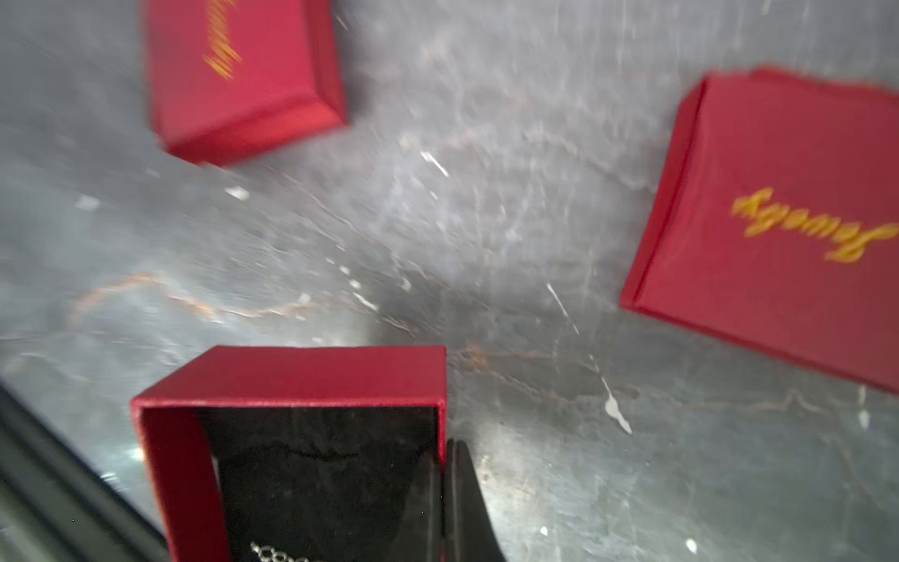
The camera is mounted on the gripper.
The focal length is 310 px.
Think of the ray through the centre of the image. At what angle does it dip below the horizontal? 79°.
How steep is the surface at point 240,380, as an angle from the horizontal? 75°.
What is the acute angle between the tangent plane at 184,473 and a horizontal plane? 85°.
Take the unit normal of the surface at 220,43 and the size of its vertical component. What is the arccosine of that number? 0°.
